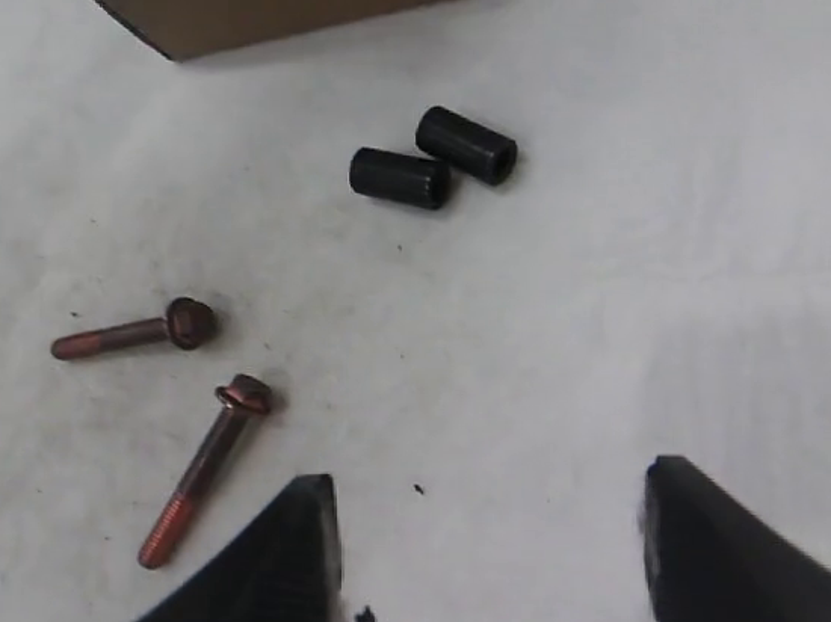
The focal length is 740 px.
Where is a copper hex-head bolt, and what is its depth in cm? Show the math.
Pixel: (247, 397)
Opposite edges: (139, 554), (257, 380)
Size in the image = √((257 − 139)² + (554 − 380)²) = 210 px
Real size ≈ 7.3 cm
Depth = focal length × real size / size in the image = 740 × 7.3 / 210 = 25.7 cm
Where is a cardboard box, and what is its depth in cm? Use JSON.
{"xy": [189, 12], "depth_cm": 29.5}
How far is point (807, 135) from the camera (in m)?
0.233
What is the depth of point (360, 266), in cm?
27.2
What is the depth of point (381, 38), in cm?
29.8
